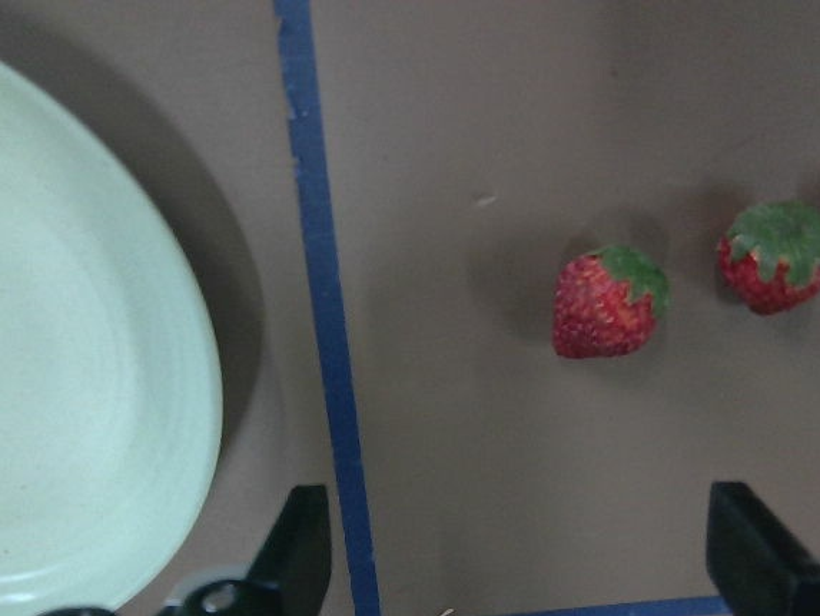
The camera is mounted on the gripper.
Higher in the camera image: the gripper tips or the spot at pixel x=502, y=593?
the gripper tips
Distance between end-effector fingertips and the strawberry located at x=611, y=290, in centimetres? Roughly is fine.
7 cm
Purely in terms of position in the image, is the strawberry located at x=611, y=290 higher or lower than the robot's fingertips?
higher
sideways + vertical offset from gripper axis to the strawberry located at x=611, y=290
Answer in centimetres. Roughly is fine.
3 cm to the right, then 5 cm up
